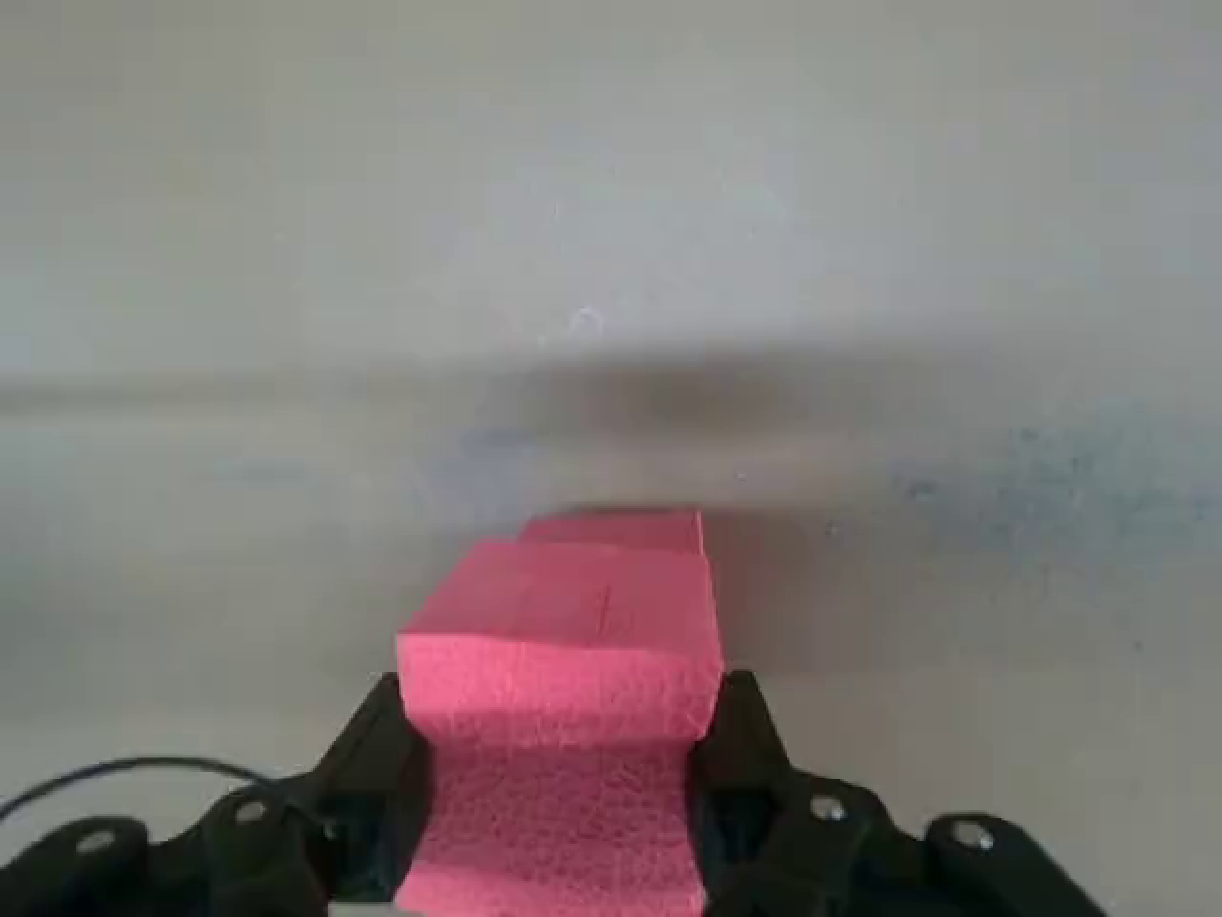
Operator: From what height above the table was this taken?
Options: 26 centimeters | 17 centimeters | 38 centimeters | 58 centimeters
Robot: 26 centimeters
